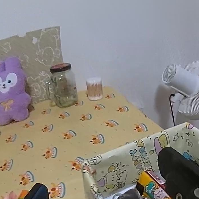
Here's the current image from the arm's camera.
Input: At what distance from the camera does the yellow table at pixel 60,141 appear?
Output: The yellow table at pixel 60,141 sits about 424 millimetres away.
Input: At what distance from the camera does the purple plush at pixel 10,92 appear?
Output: The purple plush at pixel 10,92 sits about 523 millimetres away.
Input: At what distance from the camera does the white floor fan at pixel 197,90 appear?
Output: The white floor fan at pixel 197,90 sits about 680 millimetres away.
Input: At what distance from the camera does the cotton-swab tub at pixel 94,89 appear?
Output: The cotton-swab tub at pixel 94,89 sits about 617 millimetres away.
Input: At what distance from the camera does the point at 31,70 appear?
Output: The point at 31,70 sits about 625 millimetres away.
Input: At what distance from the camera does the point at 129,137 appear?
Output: The point at 129,137 sits about 409 millimetres away.
